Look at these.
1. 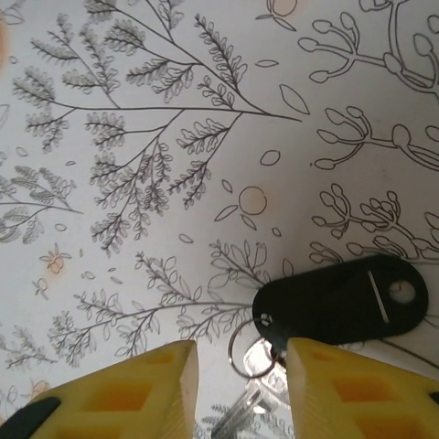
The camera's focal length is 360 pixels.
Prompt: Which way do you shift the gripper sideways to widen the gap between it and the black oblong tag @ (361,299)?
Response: Left.

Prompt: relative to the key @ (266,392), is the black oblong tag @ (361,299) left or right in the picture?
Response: Right.

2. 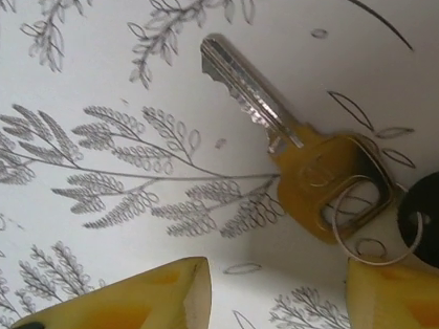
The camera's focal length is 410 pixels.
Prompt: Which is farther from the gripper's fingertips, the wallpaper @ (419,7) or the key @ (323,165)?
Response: The wallpaper.

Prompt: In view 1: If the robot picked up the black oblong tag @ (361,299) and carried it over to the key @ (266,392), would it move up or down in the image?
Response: Down.

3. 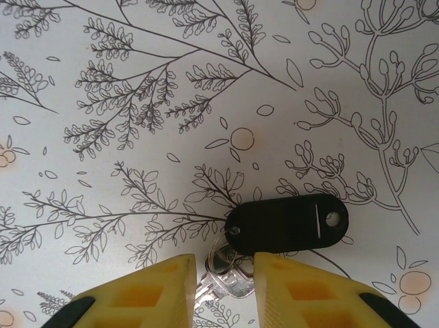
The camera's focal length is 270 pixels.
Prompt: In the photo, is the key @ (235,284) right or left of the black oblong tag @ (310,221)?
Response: Left.

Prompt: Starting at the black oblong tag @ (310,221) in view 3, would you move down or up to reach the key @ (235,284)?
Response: Down.

